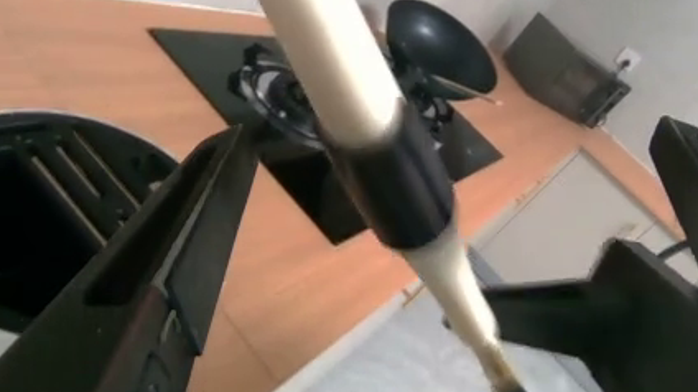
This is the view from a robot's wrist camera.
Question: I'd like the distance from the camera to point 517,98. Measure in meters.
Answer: ~1.489 meters

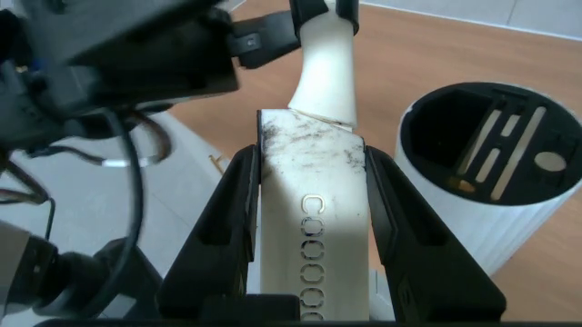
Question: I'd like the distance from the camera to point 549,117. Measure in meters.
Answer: ~0.243 meters

